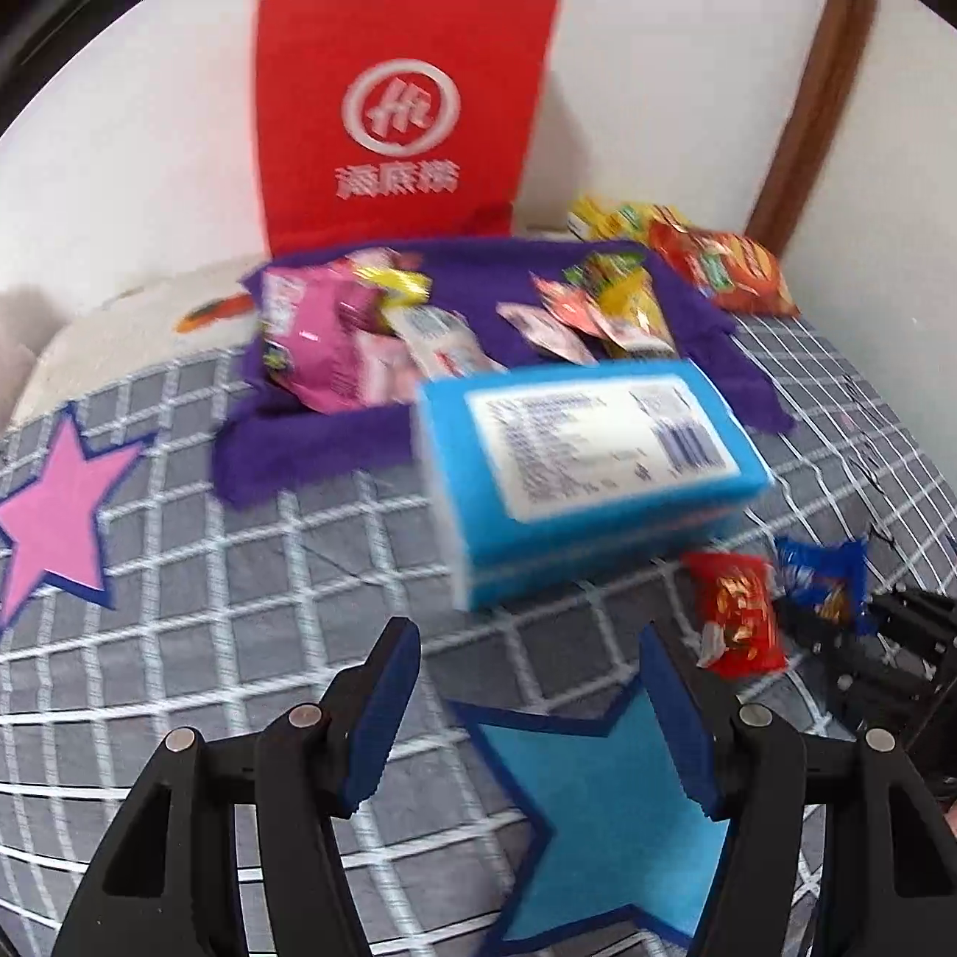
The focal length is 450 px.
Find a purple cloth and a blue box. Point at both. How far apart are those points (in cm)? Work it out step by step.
Purple cloth: pixel (269, 447), depth: about 19.0 cm
Blue box: pixel (559, 473), depth: about 17.3 cm
Difference across the image: about 13.7 cm
Depth difference = 19.0 - 17.3 = 1.7 cm
Straight-line distance = sqrt(difference across the image^2 + depth difference^2) = sqrt(13.7^2 + 1.7^2) = 13.8 cm
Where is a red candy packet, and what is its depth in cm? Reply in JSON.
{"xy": [740, 636], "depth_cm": 18.4}
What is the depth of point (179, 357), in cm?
24.6
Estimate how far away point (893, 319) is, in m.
0.445
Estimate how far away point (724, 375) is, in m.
0.307
